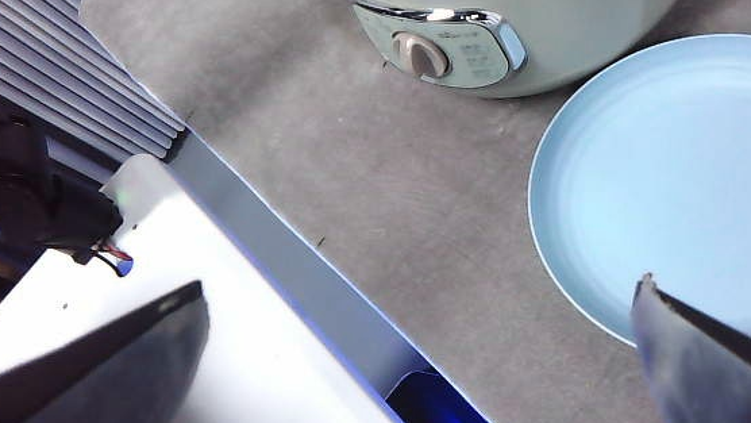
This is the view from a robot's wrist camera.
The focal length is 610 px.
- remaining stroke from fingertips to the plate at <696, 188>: 22.1 cm
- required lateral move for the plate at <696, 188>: right
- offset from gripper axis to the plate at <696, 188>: right by 16.3 cm, down by 6.4 cm
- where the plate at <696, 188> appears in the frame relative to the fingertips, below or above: above
